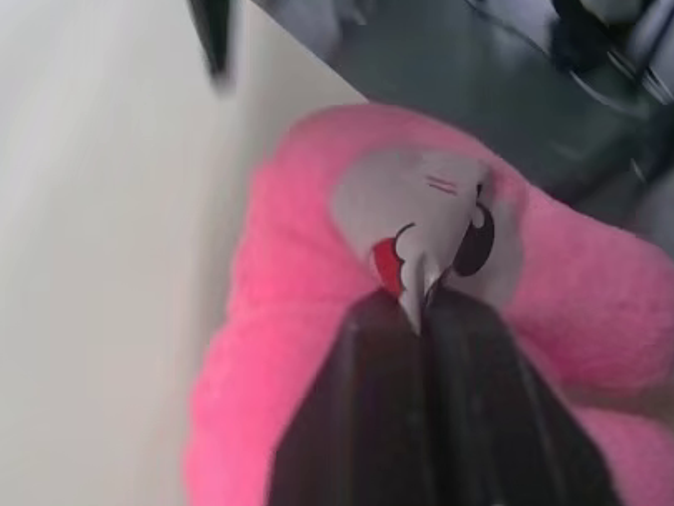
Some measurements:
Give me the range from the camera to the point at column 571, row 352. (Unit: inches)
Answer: About 4.4 inches.
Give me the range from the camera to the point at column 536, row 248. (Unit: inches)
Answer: About 4.4 inches.
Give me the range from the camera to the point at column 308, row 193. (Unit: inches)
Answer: About 4.6 inches.
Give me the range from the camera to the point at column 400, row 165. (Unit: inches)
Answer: About 4.3 inches.
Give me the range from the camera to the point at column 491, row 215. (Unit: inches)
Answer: About 4.2 inches.
